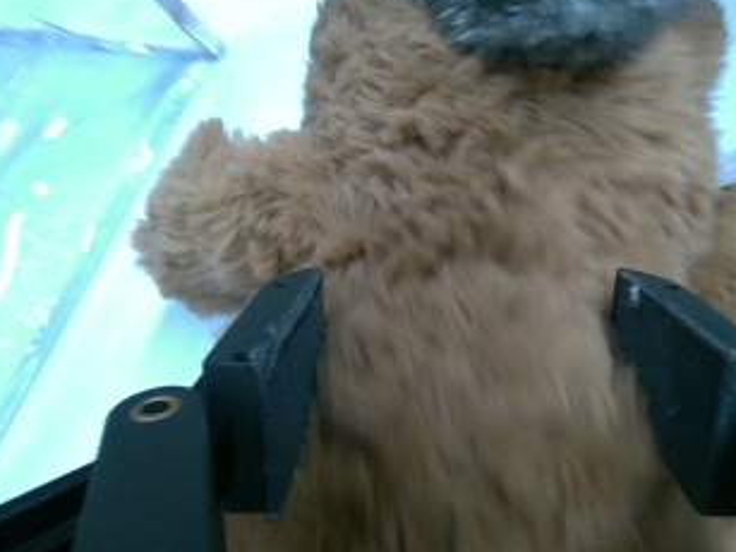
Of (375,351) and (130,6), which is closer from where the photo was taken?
(375,351)

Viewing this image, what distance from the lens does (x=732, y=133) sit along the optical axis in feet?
0.745

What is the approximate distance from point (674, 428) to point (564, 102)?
6.8 centimetres

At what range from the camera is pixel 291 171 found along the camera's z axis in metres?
0.118

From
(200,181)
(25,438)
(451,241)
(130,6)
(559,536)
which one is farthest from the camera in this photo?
(130,6)

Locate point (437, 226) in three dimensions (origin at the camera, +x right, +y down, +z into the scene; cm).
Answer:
(1.3, -0.9, 9.8)

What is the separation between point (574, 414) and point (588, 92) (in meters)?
0.068

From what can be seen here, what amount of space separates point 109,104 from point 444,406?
11.03 inches

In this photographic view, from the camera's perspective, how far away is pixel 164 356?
8.70 inches

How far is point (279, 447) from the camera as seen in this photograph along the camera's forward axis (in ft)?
0.245

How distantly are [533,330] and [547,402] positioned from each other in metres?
0.013

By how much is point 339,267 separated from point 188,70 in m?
0.242

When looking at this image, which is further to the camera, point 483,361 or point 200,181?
point 200,181

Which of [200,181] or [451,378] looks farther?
[200,181]

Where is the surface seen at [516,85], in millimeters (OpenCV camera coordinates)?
(32, -41, 109)

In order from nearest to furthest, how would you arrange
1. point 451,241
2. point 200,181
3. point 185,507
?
1. point 185,507
2. point 451,241
3. point 200,181

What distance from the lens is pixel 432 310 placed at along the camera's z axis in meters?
0.093

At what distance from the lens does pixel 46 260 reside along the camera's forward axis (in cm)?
25.2

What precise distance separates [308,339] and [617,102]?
81 mm

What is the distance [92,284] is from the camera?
24.2cm

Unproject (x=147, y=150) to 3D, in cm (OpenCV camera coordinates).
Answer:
(-11.0, -6.4, 27.4)

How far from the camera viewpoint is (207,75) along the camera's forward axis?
0.291 m

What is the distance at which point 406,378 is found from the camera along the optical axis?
8.8 cm
